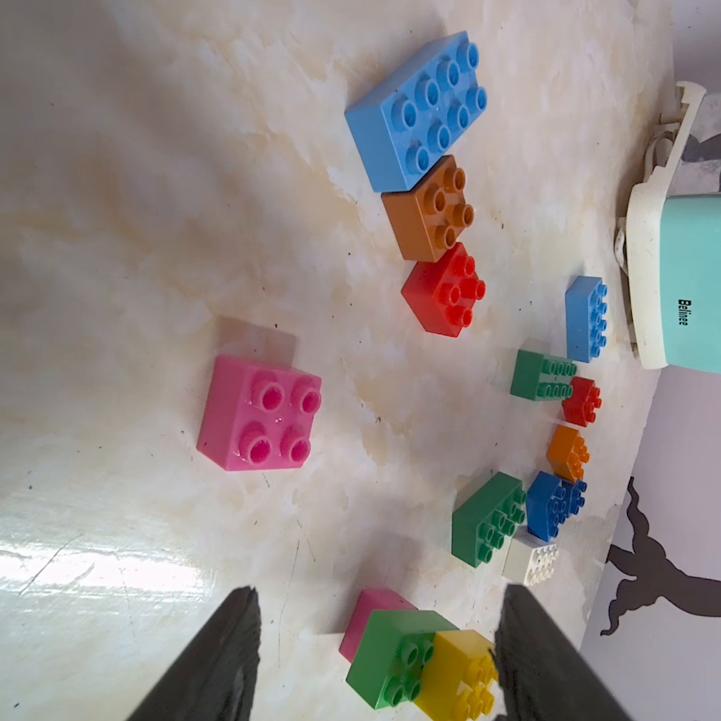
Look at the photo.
Prompt: To touch the pink brick at 262,398, would the camera have to travel farther than the green brick at 393,653 is from it? Answer in JSON.
Response: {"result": "no"}

Prompt: If a laser pointer's dot moved from the blue brick at 424,105 to the pink brick at 262,398 on a screen displaying this picture, would it travel left or right? Answer in JSON.
Response: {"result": "left"}

Prompt: Sorting the green brick at 393,653 and the pink brick at 262,398 by pixel row counted from the top, smallest first, which ends up first in the list: the green brick at 393,653 or the pink brick at 262,398? Answer in JSON.
Response: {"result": "the pink brick"}

Prompt: In a depth map from this camera where larger values mean farther, would the green brick at 393,653 have a larger value than the pink brick at 262,398? Answer in JSON.
Response: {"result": "yes"}

Prompt: If the camera image were flipped horizontally, on which side of the pink brick at 262,398 would the green brick at 393,653 appear, right or left? Answer in JSON.
Response: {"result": "left"}

